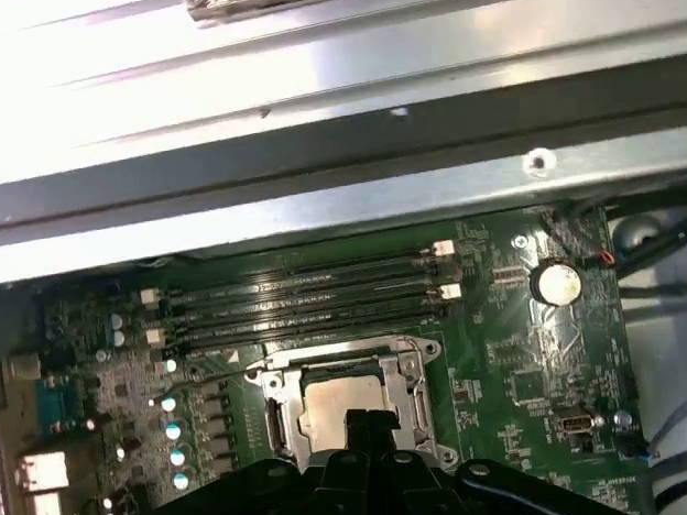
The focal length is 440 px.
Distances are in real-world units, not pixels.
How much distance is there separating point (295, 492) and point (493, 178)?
0.274 feet

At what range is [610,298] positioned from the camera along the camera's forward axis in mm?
217

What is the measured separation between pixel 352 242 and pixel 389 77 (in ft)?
0.330

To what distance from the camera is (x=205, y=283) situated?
234 millimetres

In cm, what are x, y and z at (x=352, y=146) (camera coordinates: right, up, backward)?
(0.2, 1.9, -7.7)

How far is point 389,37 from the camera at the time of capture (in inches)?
9.83

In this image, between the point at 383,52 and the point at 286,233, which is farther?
the point at 383,52

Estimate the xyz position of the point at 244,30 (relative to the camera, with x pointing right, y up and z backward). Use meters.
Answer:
(-0.058, 0.134, -0.256)

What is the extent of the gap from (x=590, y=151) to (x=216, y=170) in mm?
65

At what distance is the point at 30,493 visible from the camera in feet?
0.691

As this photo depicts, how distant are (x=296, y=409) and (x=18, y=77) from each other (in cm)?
25.8

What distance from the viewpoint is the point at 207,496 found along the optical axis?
0.321 ft

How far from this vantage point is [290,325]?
0.751ft

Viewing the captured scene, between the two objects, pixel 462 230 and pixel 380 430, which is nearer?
pixel 380 430

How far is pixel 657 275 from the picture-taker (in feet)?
0.756

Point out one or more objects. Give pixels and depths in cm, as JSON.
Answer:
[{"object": "coin battery", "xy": [555, 282], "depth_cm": 21.4}]

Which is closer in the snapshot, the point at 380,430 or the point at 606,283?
the point at 380,430

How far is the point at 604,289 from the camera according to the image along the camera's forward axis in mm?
217
